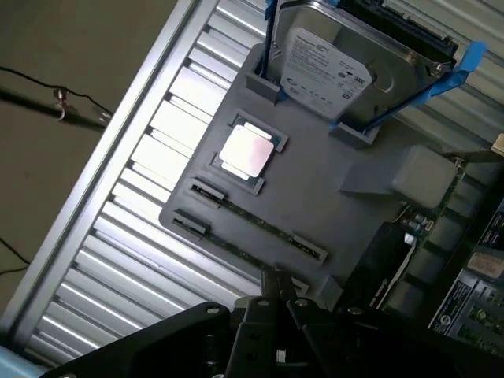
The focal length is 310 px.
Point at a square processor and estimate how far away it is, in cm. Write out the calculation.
Location: (247, 150)
Opposite edges: (237, 168), (259, 129)
Size in the image = √((259 - 237)² + (168 - 129)²) = 45 px
Physical size ≈ 4.3 cm
Depth = focal length · physical size / size in the image = 310 · 4.3 / 45 = 29.6 cm
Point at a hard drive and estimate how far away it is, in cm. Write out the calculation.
Location: (350, 59)
Opposite edges: (275, 15), (415, 94)
Size in the image = √((415 - 275)² + (94 - 15)²) = 161 px
Physical size ≈ 9.7 cm
Depth = focal length · physical size / size in the image = 310 · 9.7 / 161 = 18.7 cm
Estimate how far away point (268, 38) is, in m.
0.218
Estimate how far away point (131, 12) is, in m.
1.165
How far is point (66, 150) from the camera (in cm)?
117.7
